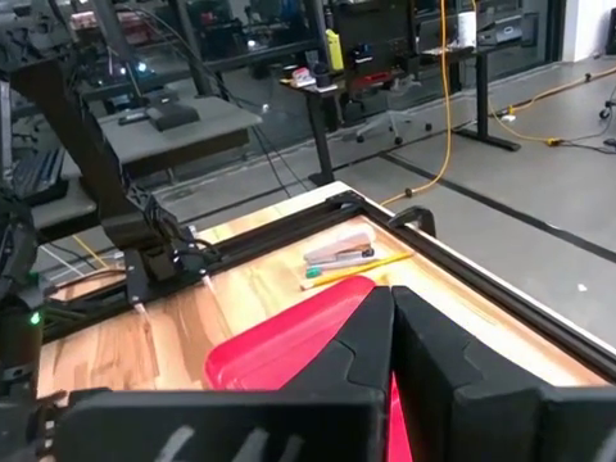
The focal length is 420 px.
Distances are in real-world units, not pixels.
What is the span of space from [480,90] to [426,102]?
39.76 inches

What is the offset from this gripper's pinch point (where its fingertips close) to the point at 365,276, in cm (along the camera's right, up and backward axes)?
(5.8, -4.5, -46.7)

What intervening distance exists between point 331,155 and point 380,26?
4.928 ft

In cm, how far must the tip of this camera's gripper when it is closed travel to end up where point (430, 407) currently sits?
4.0

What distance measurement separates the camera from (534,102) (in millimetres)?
3919

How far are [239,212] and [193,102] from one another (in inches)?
66.88

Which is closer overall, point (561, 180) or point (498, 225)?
point (498, 225)

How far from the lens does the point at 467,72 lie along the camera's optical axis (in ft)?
14.021

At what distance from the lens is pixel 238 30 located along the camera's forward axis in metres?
3.504

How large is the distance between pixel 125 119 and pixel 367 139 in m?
2.889

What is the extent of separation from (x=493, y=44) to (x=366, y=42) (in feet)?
3.433

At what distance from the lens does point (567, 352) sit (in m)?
0.429

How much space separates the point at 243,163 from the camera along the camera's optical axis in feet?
12.453

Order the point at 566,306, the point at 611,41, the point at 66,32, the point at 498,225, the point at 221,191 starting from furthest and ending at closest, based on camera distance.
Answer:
the point at 611,41
the point at 221,191
the point at 498,225
the point at 566,306
the point at 66,32

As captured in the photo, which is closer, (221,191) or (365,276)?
(365,276)

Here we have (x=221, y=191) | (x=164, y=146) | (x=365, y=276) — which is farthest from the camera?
(x=221, y=191)

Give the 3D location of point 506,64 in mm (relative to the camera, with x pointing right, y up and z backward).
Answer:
(2342, 1969, -4654)

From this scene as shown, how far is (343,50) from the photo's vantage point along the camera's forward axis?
7.612ft

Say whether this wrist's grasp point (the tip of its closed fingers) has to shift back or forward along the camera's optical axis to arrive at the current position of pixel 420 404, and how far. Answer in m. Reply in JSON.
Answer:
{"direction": "back", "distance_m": 0.033}

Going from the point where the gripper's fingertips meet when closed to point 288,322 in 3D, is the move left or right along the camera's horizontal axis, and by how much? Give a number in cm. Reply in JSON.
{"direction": "left", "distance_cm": 4.6}

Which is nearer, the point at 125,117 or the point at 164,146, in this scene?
the point at 164,146

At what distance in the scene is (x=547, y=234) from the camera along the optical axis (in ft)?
6.735

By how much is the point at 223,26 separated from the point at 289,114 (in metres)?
0.876

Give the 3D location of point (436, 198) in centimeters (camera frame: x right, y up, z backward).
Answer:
(84.6, 21.4, -264.3)

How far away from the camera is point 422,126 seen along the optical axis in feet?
12.636

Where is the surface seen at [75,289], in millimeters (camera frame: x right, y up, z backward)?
(-409, -103, -782)

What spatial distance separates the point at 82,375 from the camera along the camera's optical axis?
58.7cm
